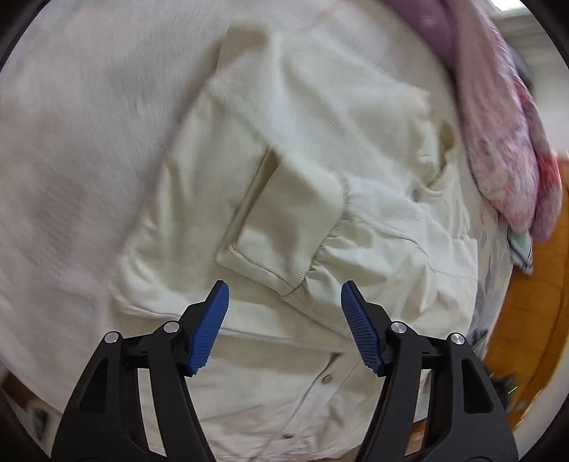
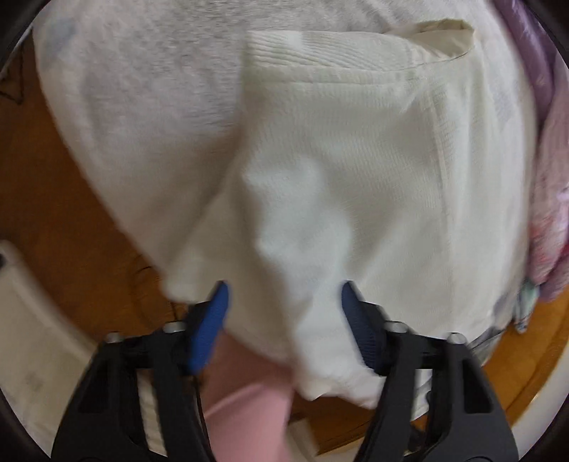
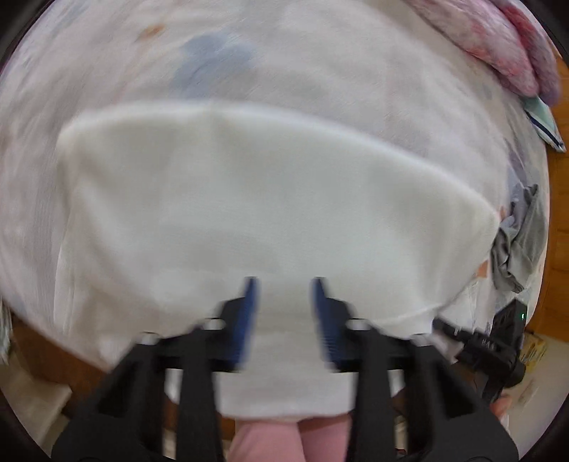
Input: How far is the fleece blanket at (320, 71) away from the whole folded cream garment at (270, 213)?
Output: 15.3 centimeters
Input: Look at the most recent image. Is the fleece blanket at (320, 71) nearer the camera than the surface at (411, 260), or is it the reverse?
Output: the fleece blanket at (320, 71)
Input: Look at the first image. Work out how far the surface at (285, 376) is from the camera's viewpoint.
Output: 18.2 centimeters
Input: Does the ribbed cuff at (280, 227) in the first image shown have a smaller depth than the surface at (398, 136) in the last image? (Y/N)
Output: Y
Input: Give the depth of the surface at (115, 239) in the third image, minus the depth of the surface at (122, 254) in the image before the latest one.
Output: -61.7 centimeters
